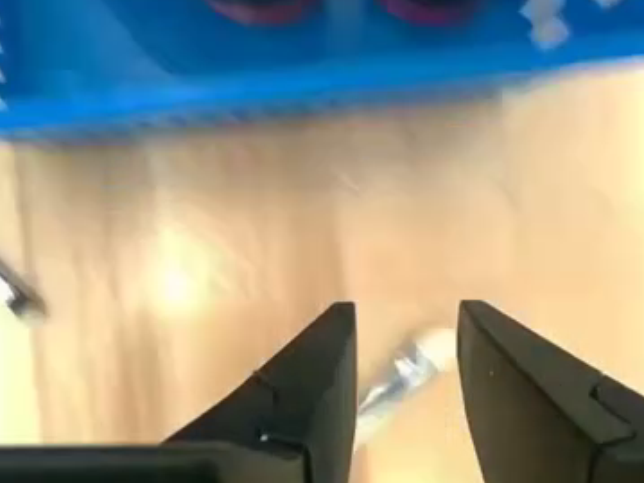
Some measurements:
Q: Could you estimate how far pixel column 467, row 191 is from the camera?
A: I'd estimate 0.145m.
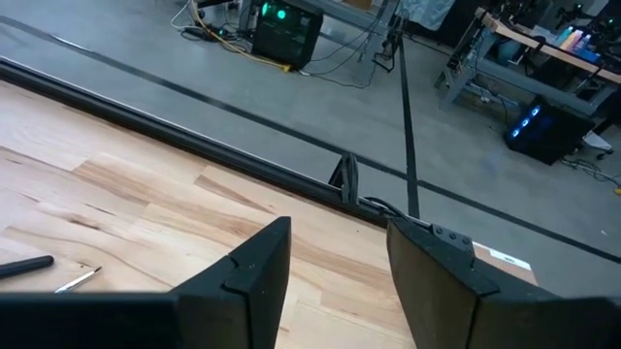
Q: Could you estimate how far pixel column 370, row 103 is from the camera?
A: I'd estimate 2.770m.
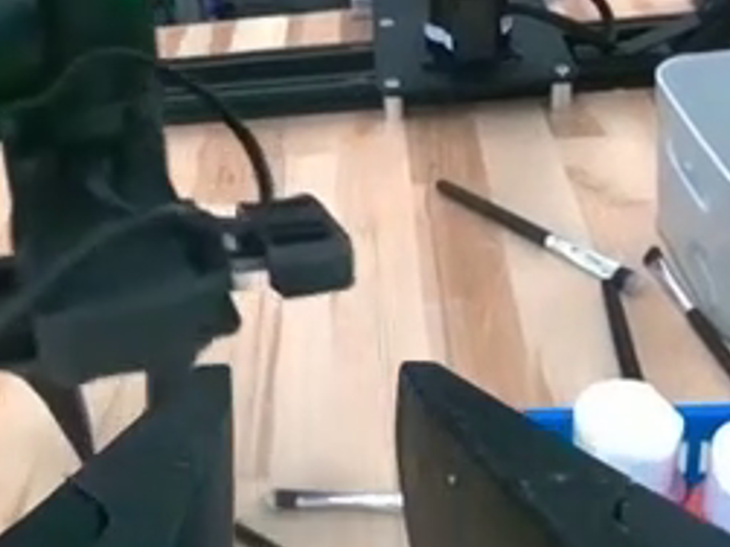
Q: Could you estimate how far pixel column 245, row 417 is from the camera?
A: I'd estimate 0.410m.
